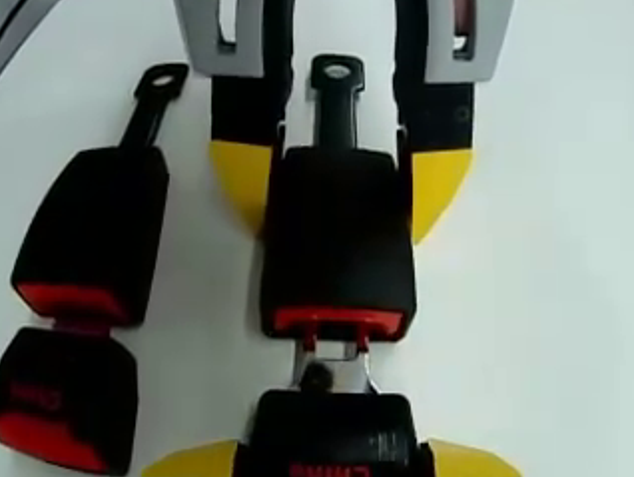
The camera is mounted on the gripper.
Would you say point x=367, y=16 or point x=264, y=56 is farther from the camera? point x=367, y=16
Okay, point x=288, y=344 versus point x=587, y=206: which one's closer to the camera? point x=288, y=344
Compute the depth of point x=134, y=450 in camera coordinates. 4.8 inches
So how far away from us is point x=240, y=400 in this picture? 5.3 inches
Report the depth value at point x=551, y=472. 4.8 inches
